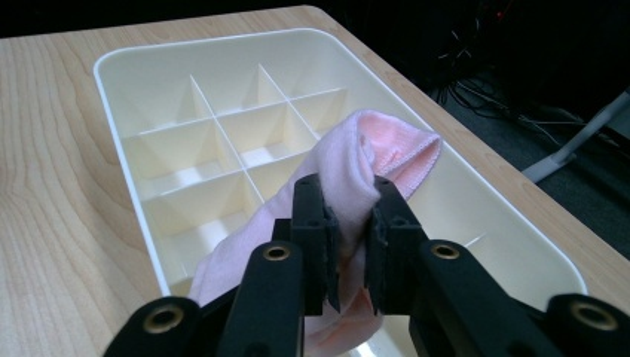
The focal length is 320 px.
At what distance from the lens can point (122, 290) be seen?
0.202m

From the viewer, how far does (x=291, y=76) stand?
1.044 feet

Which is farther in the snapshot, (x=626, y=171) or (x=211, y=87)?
(x=626, y=171)

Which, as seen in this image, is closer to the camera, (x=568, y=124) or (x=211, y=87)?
(x=211, y=87)

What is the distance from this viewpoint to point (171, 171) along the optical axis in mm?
264

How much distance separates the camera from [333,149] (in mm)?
98

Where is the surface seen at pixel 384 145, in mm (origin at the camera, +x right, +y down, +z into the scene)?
(26, -12, 119)

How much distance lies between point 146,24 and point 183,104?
0.195 m

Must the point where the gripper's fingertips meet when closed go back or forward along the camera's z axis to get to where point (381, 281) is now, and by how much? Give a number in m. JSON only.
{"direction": "back", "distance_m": 0.035}

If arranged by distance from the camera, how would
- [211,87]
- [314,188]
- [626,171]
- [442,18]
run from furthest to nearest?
[626,171], [442,18], [211,87], [314,188]

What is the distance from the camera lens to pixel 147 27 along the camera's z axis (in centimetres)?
39.7

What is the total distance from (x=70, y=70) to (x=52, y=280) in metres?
0.228

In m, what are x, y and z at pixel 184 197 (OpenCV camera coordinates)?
(-0.083, 0.012, 0.208)

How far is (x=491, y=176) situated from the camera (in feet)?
1.079

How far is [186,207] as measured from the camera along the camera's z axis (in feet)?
0.707

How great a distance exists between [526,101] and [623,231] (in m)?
0.603

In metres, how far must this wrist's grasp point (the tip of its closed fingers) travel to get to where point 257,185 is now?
0.134

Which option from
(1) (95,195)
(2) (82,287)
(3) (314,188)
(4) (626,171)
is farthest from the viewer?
(4) (626,171)

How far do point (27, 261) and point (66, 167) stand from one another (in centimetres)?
7.9

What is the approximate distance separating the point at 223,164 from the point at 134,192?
10.9 cm

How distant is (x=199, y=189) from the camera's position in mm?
210

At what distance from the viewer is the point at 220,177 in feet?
0.693

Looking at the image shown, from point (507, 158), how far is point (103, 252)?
150.9cm

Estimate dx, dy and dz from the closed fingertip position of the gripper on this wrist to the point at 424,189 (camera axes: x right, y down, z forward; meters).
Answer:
(0.077, 0.002, 0.141)

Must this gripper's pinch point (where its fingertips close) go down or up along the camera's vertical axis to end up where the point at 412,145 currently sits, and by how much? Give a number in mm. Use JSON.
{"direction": "up", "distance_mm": 19}

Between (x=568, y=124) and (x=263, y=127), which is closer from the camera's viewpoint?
(x=263, y=127)

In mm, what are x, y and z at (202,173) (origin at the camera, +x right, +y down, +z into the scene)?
(-93, -4, 270)
